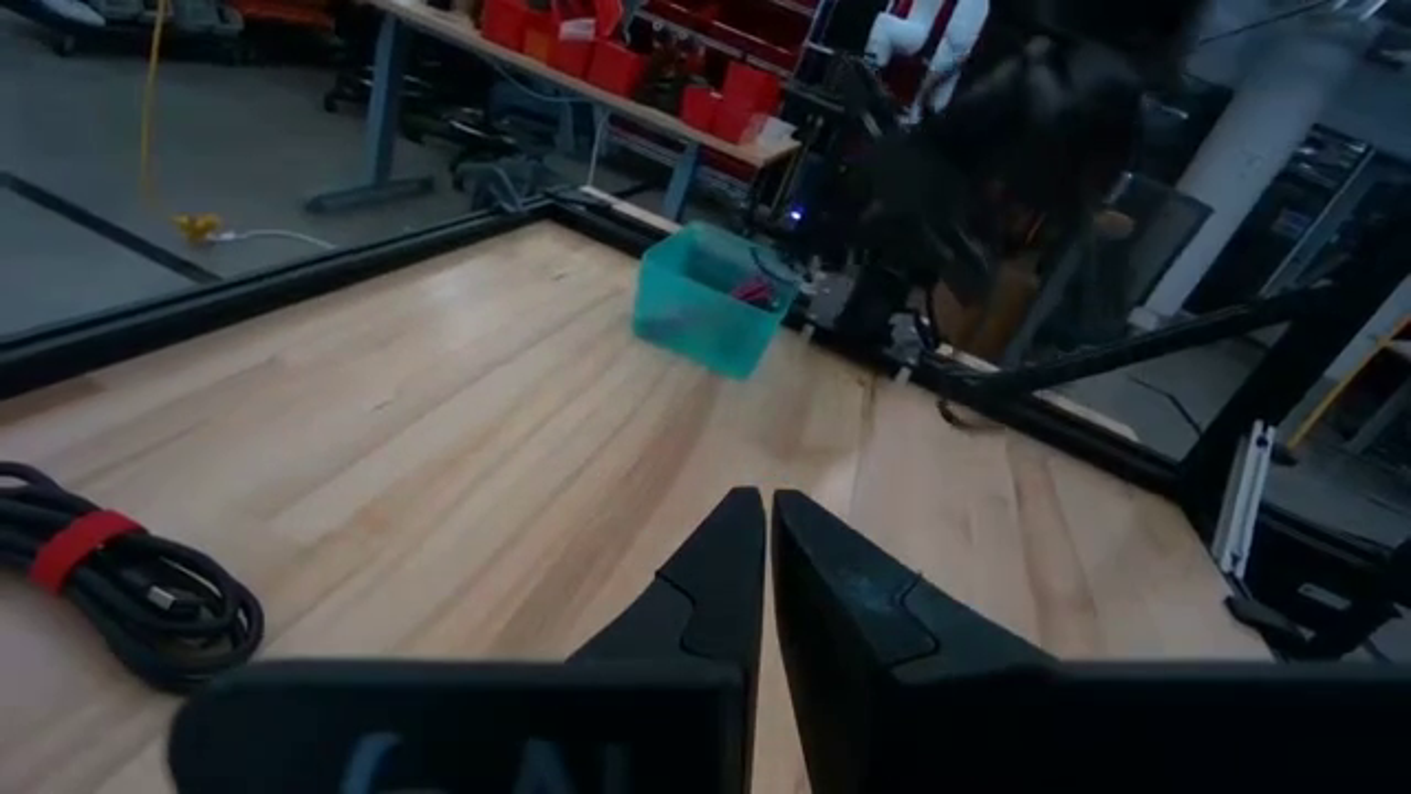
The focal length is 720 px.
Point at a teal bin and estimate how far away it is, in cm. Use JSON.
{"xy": [688, 323], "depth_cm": 59.9}
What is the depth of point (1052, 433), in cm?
72.8
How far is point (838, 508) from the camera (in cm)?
49.1
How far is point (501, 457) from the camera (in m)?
0.411
